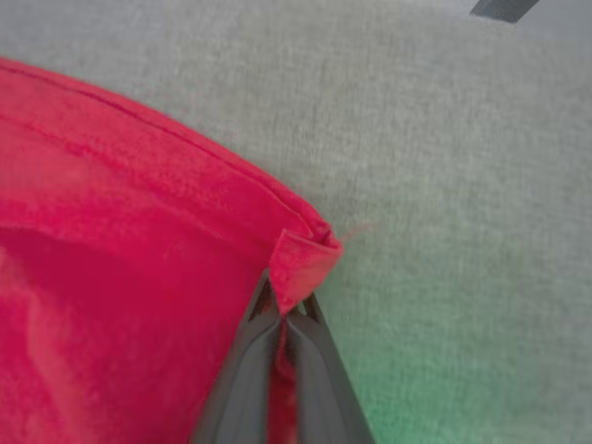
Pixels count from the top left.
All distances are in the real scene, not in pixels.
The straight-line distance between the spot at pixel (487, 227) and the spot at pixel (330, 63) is one hundred three millimetres.
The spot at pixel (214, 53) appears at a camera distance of one hundred thirty-eight millimetres.
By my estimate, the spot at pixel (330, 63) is one hundred forty-two millimetres from the camera.
